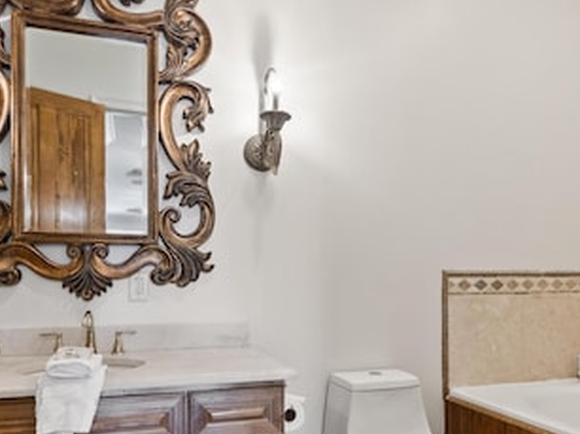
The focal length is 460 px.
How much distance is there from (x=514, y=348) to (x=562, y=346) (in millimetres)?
308

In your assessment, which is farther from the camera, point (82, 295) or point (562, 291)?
point (562, 291)

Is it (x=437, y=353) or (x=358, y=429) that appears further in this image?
(x=437, y=353)

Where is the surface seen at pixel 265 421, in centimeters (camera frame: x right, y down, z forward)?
(-8, 65, 136)

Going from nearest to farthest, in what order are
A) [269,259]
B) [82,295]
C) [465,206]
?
[82,295] < [269,259] < [465,206]

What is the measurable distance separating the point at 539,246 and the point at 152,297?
200 cm

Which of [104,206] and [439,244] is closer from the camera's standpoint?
[104,206]

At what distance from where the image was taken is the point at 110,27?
187 cm

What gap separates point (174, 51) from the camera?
6.37 ft

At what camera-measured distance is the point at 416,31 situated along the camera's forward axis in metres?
2.40

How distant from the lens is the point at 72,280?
1.68 metres

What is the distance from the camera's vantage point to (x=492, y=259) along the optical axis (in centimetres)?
240

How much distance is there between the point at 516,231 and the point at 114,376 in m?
2.10

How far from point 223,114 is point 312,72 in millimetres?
457

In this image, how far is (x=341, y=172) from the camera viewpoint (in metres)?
2.16

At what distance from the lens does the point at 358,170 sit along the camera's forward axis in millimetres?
2196

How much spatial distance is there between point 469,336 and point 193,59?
5.94 ft

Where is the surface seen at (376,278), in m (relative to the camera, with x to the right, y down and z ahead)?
(0.40, 0.31, 2.16)

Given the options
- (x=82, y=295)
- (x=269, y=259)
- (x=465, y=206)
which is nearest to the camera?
(x=82, y=295)

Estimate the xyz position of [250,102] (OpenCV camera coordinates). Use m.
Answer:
(-0.18, -0.46, 2.06)

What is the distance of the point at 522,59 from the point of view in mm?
2614

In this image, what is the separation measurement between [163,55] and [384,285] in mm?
1377

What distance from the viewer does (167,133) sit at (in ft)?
6.17
